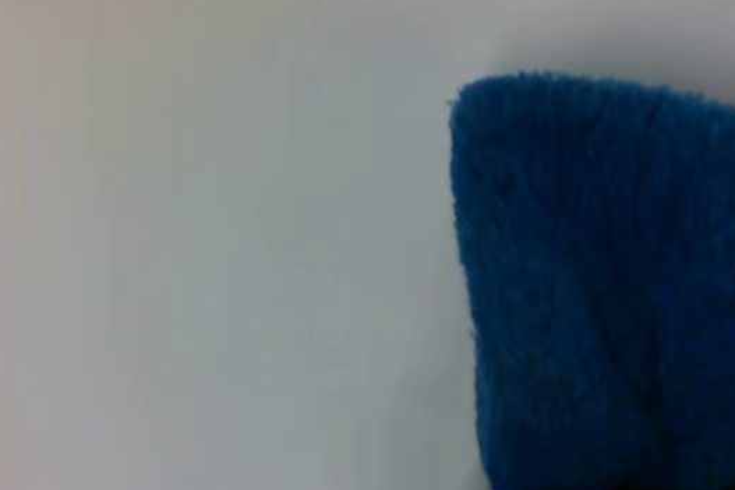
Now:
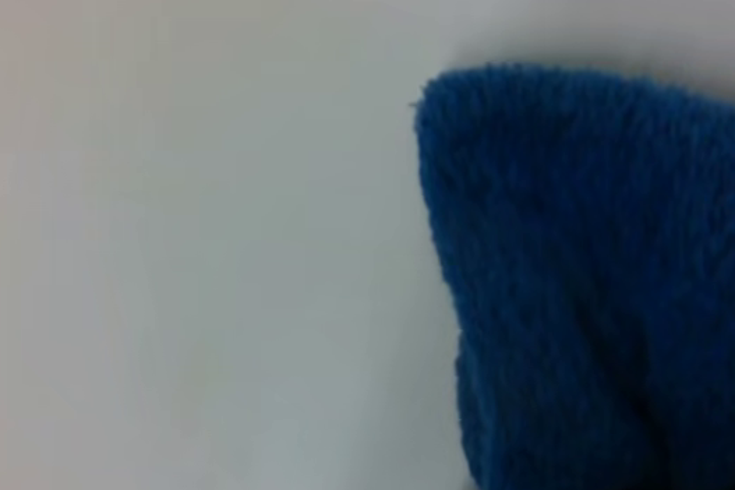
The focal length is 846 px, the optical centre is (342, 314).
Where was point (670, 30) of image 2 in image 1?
out of view
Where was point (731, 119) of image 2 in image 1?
moved
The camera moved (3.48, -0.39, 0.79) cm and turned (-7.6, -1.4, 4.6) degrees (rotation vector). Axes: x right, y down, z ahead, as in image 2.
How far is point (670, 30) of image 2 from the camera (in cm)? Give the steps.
Match in image 1: out of view, so can't triangulate
Estimated depth ≈ 12.3 cm
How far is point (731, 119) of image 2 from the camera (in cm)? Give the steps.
Match in image 1: it moved, so can't triangulate
Estimated depth ≈ 11.9 cm
